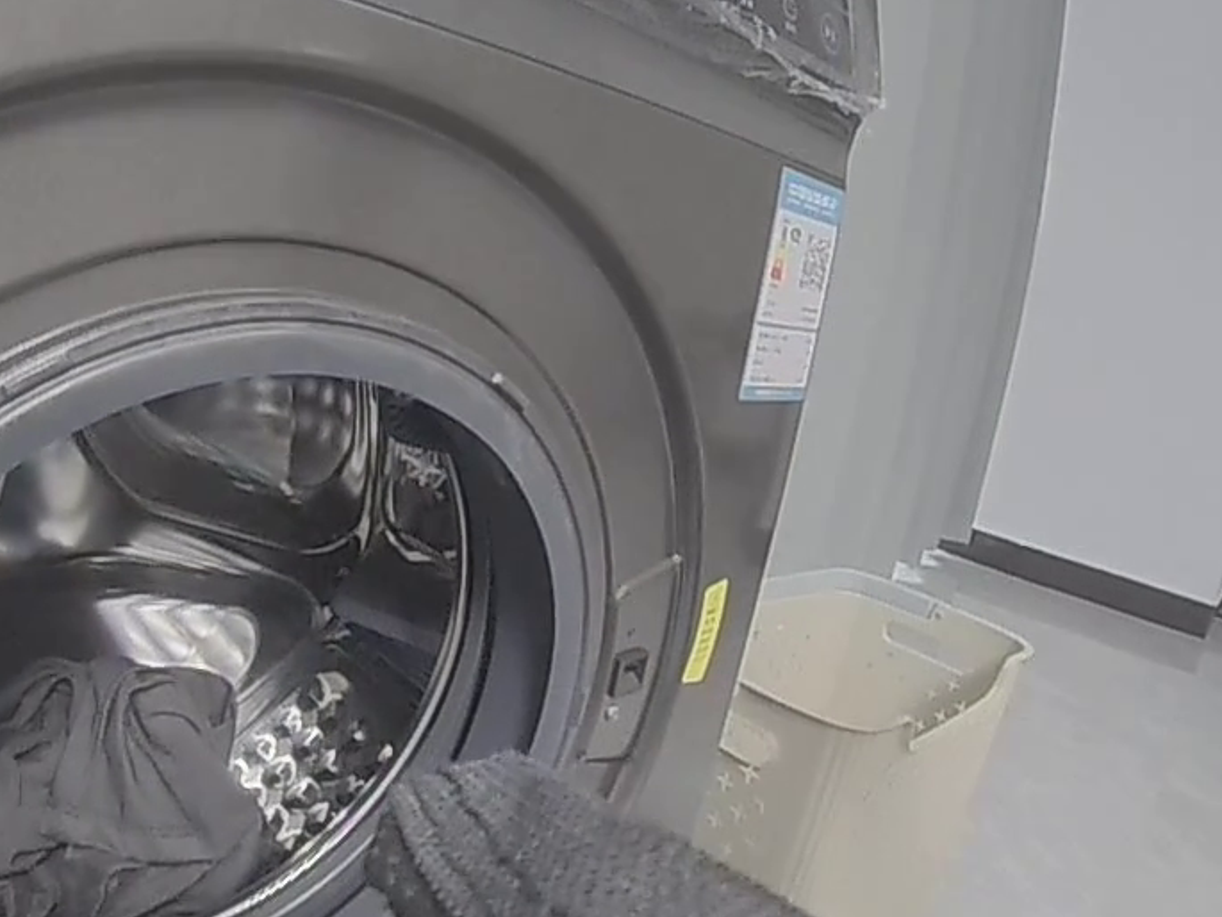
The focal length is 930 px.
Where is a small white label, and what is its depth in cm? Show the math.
Position in the image: (810, 213)
Edge pixels: (771, 400), (815, 179)
Apparent span = √((815 − 771)² + (400 − 179)²) = 225 px
True span ≈ 11.4 cm
Depth = focal length × true span ÷ apparent span = 930 × 11.4 ÷ 225 = 47.1 cm
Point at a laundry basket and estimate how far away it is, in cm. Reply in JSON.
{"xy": [869, 698], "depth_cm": 101.1}
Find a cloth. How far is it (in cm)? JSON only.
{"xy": [97, 812], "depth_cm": 41.7}
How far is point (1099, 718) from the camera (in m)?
1.470
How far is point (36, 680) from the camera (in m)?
0.483
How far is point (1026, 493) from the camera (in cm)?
227.2
